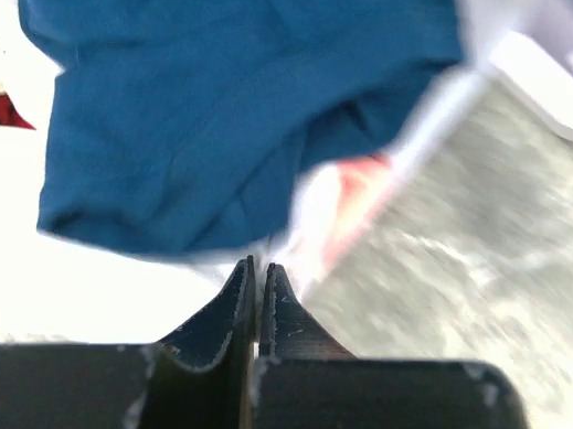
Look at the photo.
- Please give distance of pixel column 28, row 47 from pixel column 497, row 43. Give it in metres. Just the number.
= 0.231
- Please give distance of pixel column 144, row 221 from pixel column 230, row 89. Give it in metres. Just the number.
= 0.066
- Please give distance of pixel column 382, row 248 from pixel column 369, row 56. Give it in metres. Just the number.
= 0.168
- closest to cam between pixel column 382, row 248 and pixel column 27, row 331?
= pixel column 27, row 331
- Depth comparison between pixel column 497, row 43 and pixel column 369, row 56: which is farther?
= pixel column 497, row 43
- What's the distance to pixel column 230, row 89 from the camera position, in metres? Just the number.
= 0.185
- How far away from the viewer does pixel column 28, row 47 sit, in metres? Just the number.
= 0.191
